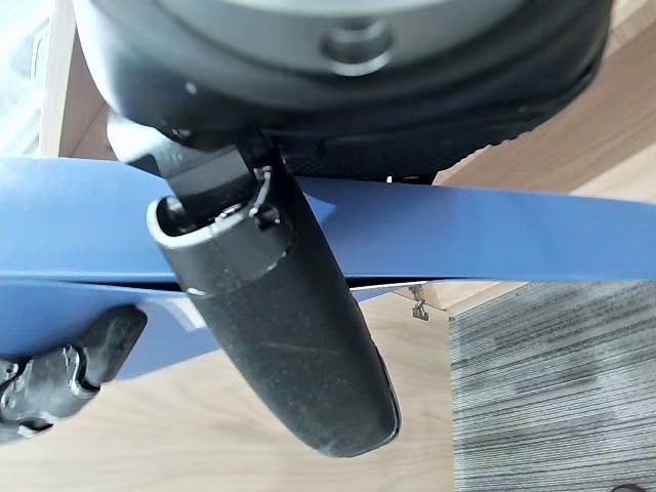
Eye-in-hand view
more distant: point <210, 215> or point <410, 209> ... point <410, 209>
z offset point <607, 431> from point <318, 147> ... 0.416 m
foreground pick, point <43, 253> vs point <247, 428> ... point <43, 253>
camera depth of point <256, 268> ... 0.058 m
est. distance point <210, 215> to point <607, 431> ... 0.687 m
spatial distance point <247, 428> to point <410, 209> ... 0.428 m
